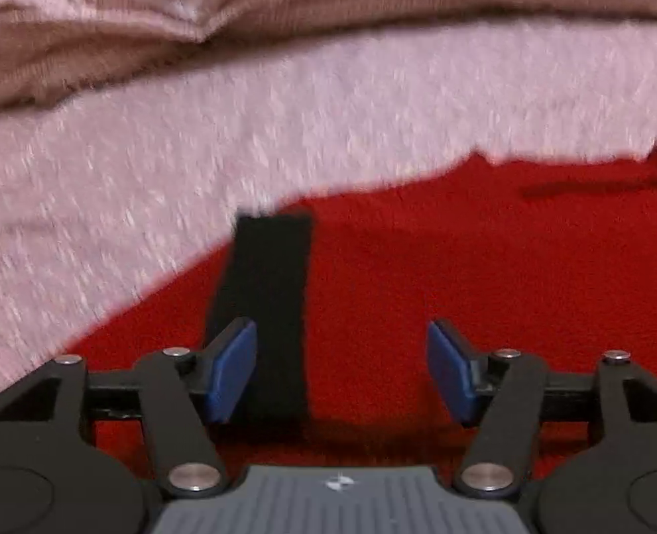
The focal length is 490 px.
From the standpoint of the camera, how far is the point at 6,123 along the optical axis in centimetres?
42.7

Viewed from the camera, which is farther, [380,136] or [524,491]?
[380,136]

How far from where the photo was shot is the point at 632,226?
0.232 meters

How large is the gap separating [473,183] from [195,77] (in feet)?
0.985

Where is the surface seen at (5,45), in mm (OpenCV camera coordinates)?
(-349, -225, 409)

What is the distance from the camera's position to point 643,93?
1.178ft

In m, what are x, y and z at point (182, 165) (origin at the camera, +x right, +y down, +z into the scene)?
(-0.103, -0.070, 0.333)

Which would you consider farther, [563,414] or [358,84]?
[358,84]

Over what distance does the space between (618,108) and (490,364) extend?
34.6 centimetres

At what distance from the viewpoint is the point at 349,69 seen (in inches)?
16.29

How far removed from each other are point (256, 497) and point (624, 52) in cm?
54.1

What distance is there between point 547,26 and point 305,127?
1.077 ft

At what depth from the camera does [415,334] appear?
0.186 m

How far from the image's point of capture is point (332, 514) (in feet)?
0.186

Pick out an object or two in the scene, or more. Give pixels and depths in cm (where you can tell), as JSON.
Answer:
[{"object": "black band", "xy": [270, 282]}, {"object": "pink floral bedsheet", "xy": [78, 169], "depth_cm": 34.4}, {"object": "red knitted garment", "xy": [575, 289], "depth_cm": 19.6}]

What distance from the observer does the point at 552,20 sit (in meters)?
0.483

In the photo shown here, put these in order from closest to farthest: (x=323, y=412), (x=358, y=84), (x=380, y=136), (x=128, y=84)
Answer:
(x=323, y=412), (x=380, y=136), (x=358, y=84), (x=128, y=84)

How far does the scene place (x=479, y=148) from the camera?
31.7 centimetres
